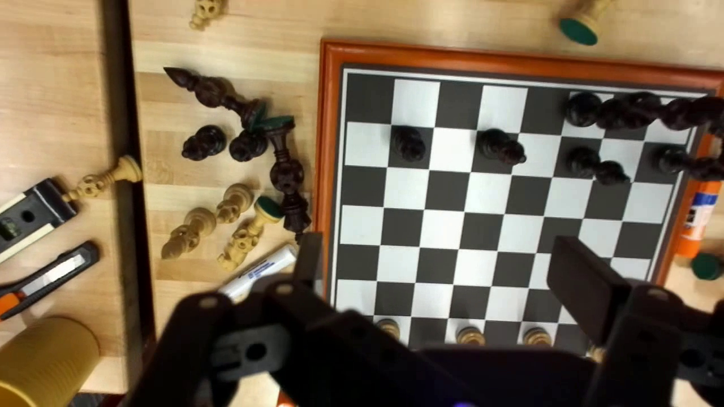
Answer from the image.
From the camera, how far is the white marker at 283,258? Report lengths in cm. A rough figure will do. 41 centimeters
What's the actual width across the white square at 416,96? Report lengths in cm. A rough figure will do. 4 centimeters
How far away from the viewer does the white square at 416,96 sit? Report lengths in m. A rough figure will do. 0.36 meters
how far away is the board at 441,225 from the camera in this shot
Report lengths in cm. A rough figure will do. 40 centimeters
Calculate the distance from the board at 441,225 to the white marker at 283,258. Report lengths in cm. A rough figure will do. 16 centimeters
